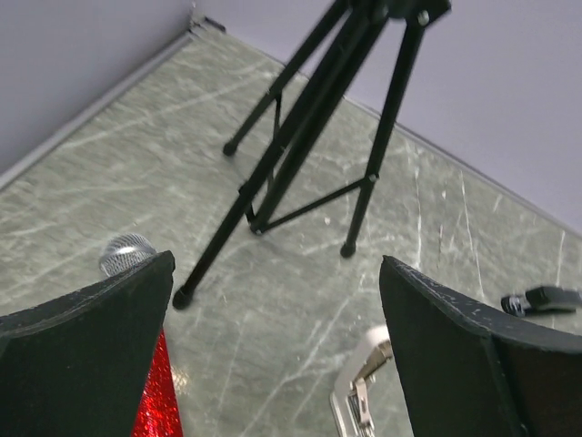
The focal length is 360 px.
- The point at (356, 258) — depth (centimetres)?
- 47.4 centimetres.
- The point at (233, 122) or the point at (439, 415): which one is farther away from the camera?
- The point at (233, 122).
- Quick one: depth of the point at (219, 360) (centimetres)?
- 34.8 centimetres.
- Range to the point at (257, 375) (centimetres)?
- 35.3 centimetres.
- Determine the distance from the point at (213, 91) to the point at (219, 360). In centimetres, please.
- 39.2 centimetres.
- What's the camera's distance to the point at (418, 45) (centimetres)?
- 23.1 centimetres.
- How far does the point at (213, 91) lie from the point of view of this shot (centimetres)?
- 54.5 centimetres.
